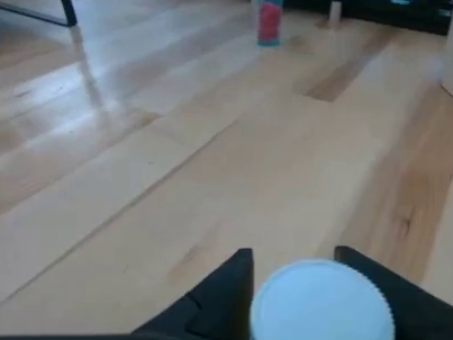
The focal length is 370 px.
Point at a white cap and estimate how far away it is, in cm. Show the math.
Position in the image: (322, 320)
Edges: (251, 328), (393, 328)
Size in pixels = 393 - 251 = 142 px
Actual size: about 2.6 cm
Depth = focal length * actual size / size in pixels = 370 * 2.6 / 142 = 6.8 cm
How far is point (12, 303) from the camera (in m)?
0.13
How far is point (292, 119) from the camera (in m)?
0.24
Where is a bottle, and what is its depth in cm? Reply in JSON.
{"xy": [268, 37], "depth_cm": 34.1}
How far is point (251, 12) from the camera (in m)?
0.43
